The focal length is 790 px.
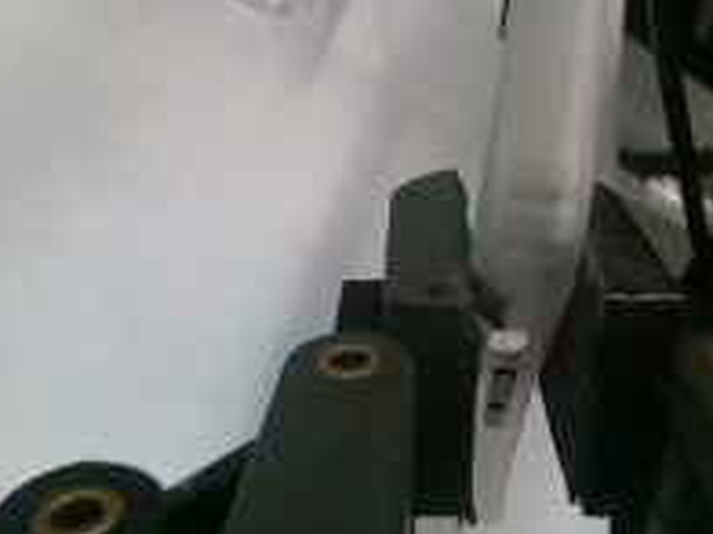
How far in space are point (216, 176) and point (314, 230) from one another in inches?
1.48

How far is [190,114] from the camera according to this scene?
0.907ft

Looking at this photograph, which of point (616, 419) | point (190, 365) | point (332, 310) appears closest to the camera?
point (616, 419)

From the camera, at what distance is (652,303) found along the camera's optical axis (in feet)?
0.239

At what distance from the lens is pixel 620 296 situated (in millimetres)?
73

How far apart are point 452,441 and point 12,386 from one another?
165mm

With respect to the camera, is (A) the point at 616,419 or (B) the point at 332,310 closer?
(A) the point at 616,419

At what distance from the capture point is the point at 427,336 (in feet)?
0.257

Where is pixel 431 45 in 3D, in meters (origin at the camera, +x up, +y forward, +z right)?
(0.099, 0.348, 0.034)

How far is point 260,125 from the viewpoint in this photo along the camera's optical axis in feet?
0.940

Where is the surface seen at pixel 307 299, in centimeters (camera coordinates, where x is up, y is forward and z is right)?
(-1.0, 25.9, -1.5)

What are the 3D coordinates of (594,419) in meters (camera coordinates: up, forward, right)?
(-0.015, 0.077, 0.024)

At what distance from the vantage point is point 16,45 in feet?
0.857

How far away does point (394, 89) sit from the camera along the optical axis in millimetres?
324

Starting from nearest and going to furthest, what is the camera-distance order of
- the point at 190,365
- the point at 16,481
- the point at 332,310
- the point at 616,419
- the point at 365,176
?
the point at 616,419 → the point at 16,481 → the point at 190,365 → the point at 332,310 → the point at 365,176

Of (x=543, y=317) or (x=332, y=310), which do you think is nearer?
(x=543, y=317)

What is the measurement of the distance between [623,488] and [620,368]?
14 millimetres

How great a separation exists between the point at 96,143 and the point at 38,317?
6.3 centimetres

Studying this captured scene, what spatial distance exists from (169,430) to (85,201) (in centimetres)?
7.5

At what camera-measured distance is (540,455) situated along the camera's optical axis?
266mm

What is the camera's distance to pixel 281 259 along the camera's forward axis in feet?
0.861

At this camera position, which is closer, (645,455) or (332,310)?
(645,455)

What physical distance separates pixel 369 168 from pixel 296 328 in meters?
0.076
